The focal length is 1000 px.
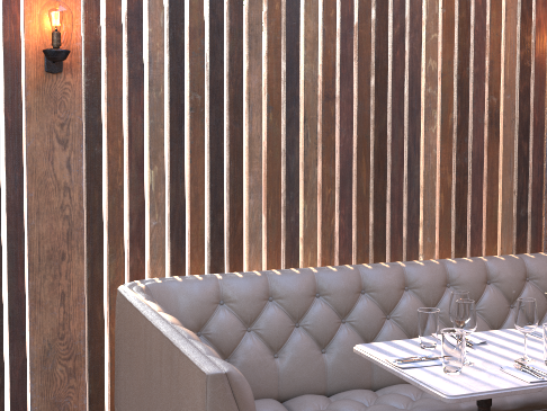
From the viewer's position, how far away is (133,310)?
4.07m

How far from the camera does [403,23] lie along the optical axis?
16.6 feet

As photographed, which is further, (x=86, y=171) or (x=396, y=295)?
(x=396, y=295)

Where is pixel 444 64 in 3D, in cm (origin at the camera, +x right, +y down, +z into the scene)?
(89, -74, 514)

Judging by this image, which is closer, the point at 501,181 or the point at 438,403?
the point at 438,403

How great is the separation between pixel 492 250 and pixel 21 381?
8.18ft

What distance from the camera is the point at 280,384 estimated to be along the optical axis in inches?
184

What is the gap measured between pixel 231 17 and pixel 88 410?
77.1 inches

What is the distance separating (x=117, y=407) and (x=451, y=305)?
152cm

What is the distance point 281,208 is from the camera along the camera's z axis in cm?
498

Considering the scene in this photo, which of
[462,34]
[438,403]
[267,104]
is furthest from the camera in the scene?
[462,34]

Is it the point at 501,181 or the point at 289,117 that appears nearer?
the point at 289,117

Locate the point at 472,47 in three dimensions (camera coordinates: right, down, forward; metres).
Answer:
(1.06, -0.84, 5.21)

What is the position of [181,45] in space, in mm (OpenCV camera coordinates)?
(-426, -748, 4684)

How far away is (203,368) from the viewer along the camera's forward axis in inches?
122

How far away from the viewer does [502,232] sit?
17.6 feet

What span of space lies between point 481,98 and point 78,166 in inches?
83.8

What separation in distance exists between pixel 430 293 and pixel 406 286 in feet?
0.40

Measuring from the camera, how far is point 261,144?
191 inches

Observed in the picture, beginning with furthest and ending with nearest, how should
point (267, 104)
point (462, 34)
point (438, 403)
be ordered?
point (462, 34)
point (267, 104)
point (438, 403)

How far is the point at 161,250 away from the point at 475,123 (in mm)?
1797

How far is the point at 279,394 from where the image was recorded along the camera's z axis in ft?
15.4

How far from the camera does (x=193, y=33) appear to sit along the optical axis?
4697 millimetres
